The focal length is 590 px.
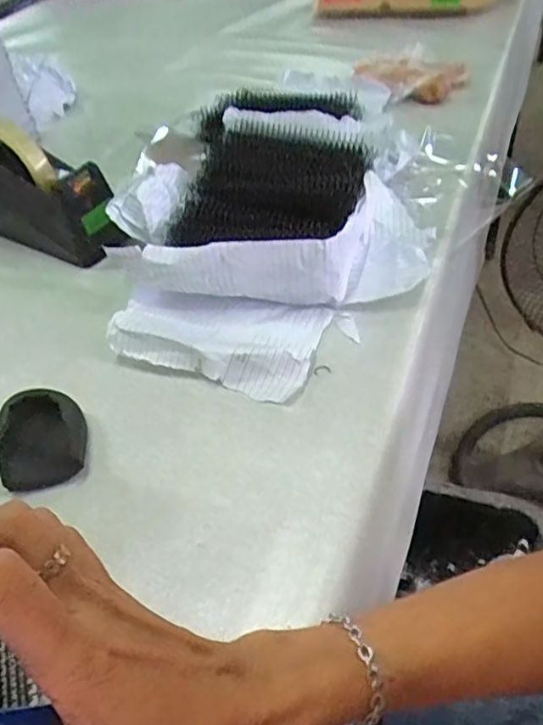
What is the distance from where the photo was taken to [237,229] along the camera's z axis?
1.839 feet

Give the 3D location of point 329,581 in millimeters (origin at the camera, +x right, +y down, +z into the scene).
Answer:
(36, 136, 368)

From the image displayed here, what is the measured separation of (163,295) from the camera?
0.543 meters

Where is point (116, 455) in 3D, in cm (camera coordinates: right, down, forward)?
(-12.0, 7.2, 45.5)

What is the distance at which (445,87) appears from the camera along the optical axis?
2.609 ft

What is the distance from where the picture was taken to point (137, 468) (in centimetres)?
44.5

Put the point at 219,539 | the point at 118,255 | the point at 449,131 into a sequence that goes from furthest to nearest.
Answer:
the point at 449,131, the point at 118,255, the point at 219,539

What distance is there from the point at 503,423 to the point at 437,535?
512mm

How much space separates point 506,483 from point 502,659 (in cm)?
102.5

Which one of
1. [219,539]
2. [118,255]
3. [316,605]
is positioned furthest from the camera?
[118,255]

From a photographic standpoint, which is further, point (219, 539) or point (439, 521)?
point (439, 521)

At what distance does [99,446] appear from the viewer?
0.461 metres

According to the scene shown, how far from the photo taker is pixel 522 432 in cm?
130.4

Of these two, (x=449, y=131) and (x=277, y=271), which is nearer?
(x=277, y=271)

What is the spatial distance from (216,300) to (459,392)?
3.348ft

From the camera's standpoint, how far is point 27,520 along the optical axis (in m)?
0.210

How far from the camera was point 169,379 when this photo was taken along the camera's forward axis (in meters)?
0.496

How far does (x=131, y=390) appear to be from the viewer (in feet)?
1.639

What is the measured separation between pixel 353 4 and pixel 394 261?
74.1 centimetres

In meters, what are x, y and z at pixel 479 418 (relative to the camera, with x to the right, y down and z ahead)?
(0.480, 0.128, 1.363)

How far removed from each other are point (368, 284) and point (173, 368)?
0.611ft

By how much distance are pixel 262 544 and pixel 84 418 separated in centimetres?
18.8
